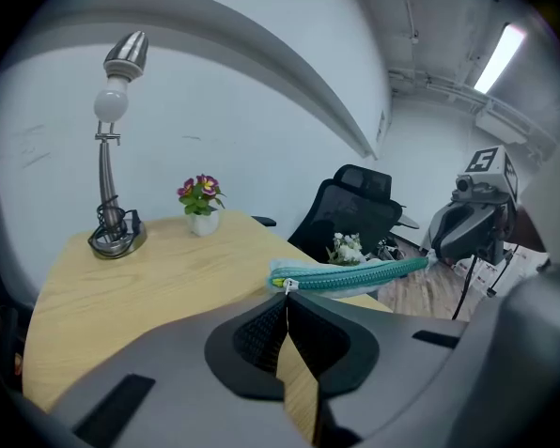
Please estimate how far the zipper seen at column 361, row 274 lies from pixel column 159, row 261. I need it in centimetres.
approx 35.2 cm

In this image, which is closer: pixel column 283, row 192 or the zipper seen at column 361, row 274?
The zipper seen at column 361, row 274 is closer to the camera.

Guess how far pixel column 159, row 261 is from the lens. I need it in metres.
About 0.241 m.

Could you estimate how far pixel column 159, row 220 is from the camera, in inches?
14.8 in or so.

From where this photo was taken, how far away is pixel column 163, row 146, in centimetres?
About 41.1 cm.

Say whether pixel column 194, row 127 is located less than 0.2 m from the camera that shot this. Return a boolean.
false

